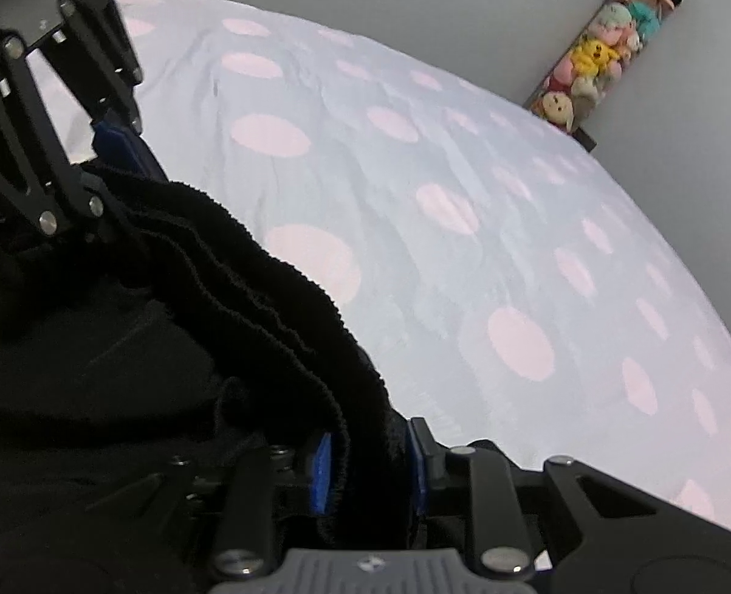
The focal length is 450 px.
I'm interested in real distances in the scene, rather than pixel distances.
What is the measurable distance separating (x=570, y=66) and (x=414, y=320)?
1924 millimetres

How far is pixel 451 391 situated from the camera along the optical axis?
25.0 cm

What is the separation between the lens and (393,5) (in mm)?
1325

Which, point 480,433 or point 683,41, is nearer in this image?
point 480,433

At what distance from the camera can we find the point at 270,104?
38.8cm

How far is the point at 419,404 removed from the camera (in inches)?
9.21

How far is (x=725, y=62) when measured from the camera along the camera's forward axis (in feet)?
4.021

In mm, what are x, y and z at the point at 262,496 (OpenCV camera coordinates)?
(-19, 35, 75)

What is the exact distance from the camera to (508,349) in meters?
0.301

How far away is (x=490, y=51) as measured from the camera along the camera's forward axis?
1.574 meters

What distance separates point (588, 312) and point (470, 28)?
149.5 centimetres

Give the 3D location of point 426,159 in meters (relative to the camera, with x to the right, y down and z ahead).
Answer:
(0.061, -0.140, 0.449)

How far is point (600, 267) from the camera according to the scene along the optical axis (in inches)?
19.48

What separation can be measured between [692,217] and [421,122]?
60.02 inches

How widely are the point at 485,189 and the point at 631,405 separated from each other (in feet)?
0.872

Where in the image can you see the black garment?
[78,356]

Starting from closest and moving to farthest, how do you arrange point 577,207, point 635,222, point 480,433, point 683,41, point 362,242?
point 480,433, point 362,242, point 577,207, point 635,222, point 683,41

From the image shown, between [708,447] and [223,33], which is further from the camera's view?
[223,33]
